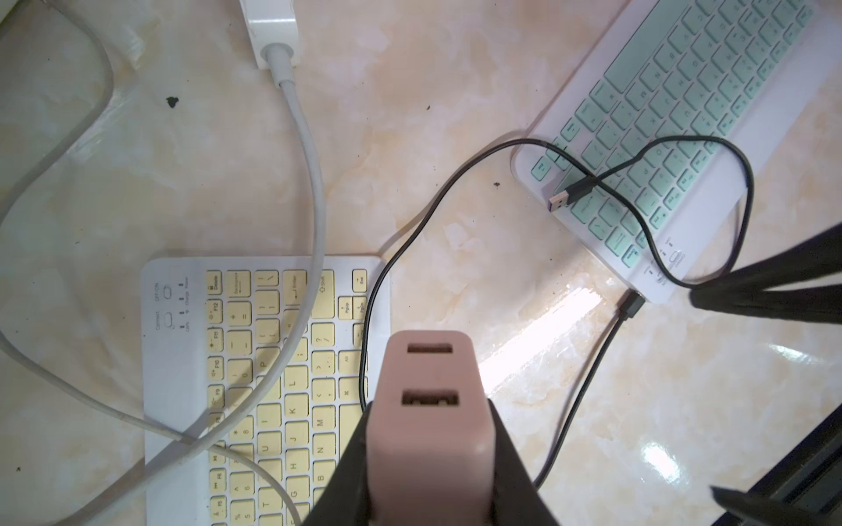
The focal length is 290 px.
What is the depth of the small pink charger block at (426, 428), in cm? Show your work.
True size ≈ 2.5 cm
Endpoints: (366, 428), (494, 428)
Size in pixels = 494 - 366 = 128 px
Depth = focal length * true size / size in pixels = 290 * 2.5 / 128 = 5.7 cm
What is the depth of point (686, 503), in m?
0.228
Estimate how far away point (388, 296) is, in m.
0.196
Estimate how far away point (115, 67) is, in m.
0.176
